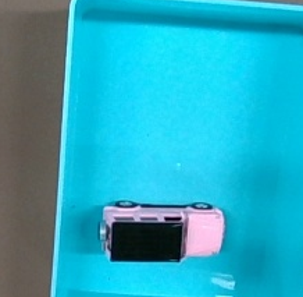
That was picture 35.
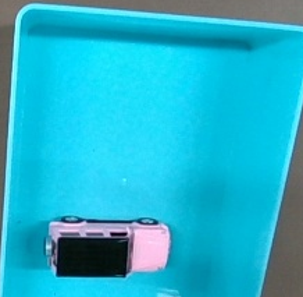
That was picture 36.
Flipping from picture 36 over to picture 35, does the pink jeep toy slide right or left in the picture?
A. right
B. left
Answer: A
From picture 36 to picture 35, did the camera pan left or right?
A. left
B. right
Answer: A
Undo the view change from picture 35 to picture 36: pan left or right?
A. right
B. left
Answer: B
